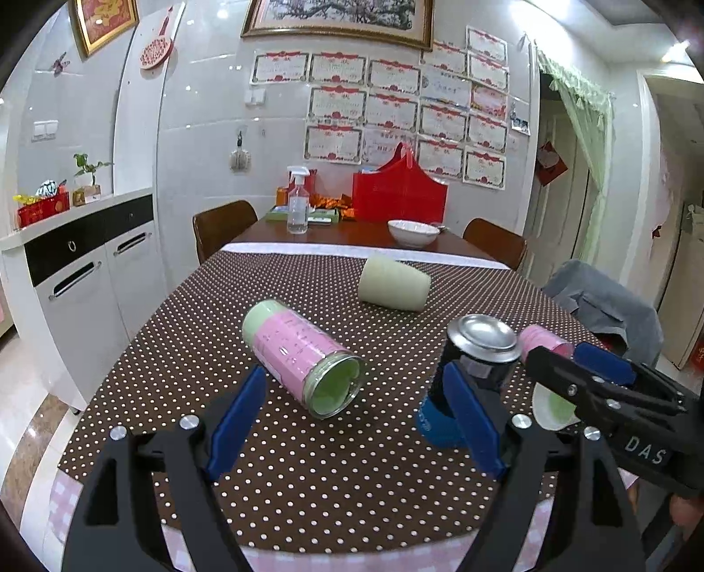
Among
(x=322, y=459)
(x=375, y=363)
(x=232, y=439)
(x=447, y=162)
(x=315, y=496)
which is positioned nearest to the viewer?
(x=232, y=439)

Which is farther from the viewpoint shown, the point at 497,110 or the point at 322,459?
the point at 497,110

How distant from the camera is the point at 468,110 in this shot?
111.6cm

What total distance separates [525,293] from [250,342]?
603 mm

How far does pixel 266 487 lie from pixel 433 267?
23.09 inches

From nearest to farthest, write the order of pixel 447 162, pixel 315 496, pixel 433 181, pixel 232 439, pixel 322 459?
pixel 232 439 → pixel 315 496 → pixel 322 459 → pixel 433 181 → pixel 447 162

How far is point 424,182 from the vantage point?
1.074m

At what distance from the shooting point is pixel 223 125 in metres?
1.059

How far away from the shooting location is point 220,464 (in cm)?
6.1

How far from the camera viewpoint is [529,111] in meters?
1.106

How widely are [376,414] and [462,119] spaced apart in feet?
4.735

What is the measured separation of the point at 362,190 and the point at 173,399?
1.047 meters

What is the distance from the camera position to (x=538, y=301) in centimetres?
52.3

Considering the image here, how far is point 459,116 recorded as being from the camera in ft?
3.719

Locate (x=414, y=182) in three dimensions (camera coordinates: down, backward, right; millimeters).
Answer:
(-437, -1073, 262)

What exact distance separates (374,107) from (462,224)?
0.767 m

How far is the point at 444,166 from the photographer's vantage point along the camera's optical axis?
4.079 feet

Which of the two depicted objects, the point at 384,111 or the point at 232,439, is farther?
the point at 384,111

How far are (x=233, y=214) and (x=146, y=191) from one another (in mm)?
689

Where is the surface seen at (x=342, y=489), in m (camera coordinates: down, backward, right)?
(0.154, -0.165, -0.008)

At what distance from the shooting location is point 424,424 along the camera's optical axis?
218 mm

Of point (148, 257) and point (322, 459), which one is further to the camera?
point (148, 257)

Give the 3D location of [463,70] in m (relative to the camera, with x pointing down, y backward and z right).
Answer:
(-1.145, -1.014, 0.581)
